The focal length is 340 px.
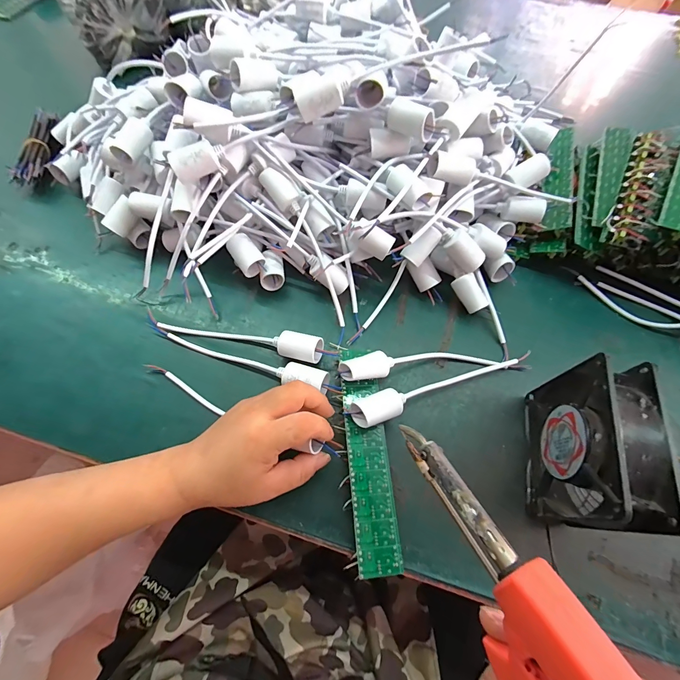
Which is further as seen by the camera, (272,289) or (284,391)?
(272,289)

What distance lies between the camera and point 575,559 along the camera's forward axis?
30.3cm

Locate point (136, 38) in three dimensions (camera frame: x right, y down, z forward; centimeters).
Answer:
(-34.6, -51.2, 58.1)

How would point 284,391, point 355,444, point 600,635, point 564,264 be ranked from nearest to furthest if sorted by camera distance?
point 600,635
point 284,391
point 355,444
point 564,264

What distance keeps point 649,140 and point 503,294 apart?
27.7 centimetres

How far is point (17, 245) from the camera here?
0.438 meters

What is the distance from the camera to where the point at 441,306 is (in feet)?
1.363

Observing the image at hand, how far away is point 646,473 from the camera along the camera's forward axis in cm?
23.2

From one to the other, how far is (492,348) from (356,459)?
204 mm

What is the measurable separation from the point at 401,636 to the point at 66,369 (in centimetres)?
47.4

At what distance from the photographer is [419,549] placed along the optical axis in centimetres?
30.3

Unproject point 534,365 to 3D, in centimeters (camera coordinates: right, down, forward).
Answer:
(21.9, 2.9, 38.7)

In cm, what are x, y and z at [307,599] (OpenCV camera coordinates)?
(-3.6, 28.6, 37.6)

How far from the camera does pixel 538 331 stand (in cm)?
40.8

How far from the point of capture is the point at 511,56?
680 millimetres

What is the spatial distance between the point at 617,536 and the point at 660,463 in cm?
12.2

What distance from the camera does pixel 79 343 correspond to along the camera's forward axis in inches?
14.98

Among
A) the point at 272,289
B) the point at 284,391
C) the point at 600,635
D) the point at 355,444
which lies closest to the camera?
the point at 600,635

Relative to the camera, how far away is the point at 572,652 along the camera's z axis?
0.149 metres

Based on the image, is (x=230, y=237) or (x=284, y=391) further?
(x=230, y=237)

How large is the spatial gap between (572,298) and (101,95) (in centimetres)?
68.8

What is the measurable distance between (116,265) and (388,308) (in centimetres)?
34.7

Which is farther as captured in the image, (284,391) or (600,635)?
(284,391)
